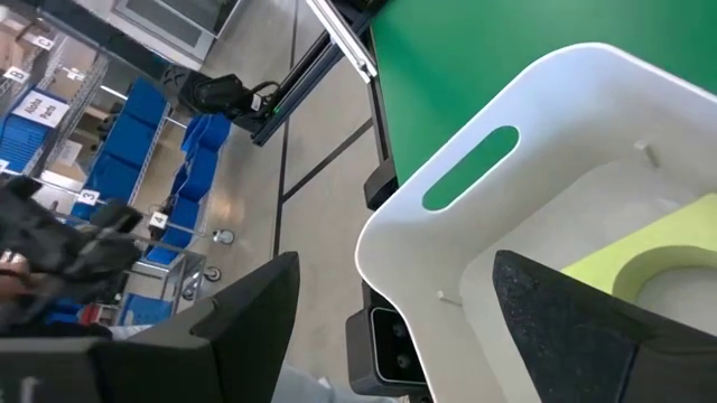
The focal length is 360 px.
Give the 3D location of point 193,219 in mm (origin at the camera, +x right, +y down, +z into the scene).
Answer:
(-1329, 131, 2887)

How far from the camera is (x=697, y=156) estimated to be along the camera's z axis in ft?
0.411

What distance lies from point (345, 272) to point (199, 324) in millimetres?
1579

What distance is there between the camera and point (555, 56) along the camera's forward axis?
0.440 ft

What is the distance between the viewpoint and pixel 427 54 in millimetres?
346

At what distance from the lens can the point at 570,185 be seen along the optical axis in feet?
0.638

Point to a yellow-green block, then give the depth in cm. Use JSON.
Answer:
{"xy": [662, 252], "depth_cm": 13.6}

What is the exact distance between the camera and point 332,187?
2000 mm

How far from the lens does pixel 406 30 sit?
1.280 feet

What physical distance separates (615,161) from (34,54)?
3.484 m

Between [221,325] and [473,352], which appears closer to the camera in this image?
[221,325]

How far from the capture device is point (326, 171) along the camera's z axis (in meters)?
2.114

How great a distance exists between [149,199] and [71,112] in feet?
2.675

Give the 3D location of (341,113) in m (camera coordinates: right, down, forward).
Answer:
(-0.115, -0.560, 2.256)

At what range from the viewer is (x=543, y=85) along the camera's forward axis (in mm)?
145

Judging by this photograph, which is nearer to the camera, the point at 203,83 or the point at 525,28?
the point at 525,28

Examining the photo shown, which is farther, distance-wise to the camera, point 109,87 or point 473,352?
point 109,87

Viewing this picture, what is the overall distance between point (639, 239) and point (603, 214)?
4.4cm
